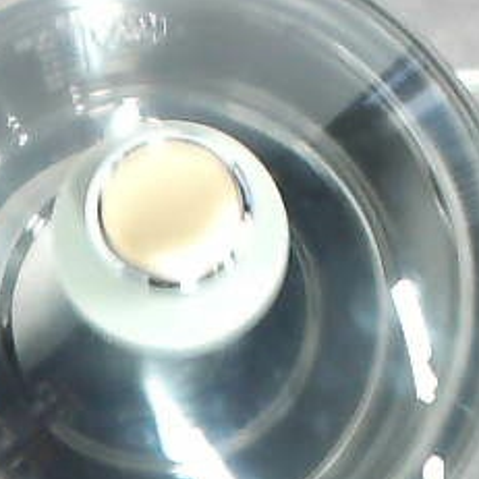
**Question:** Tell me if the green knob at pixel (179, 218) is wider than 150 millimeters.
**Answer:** No

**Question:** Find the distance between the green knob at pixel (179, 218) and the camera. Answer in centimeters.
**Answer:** About 25.7 centimeters

